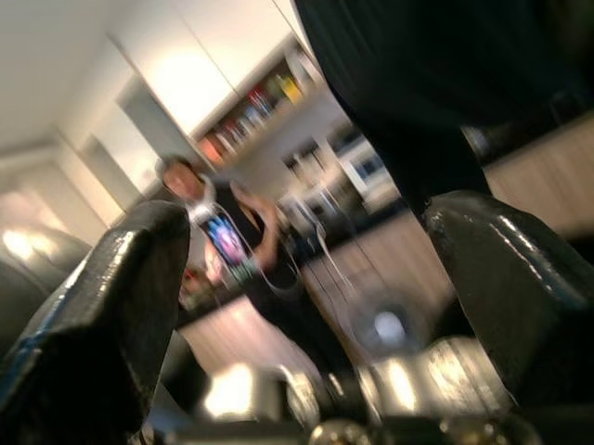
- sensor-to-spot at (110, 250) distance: 70 mm.
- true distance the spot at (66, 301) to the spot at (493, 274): 78 mm.
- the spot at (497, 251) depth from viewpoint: 73 mm.
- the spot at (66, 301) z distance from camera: 61 mm.
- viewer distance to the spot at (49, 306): 61 mm.
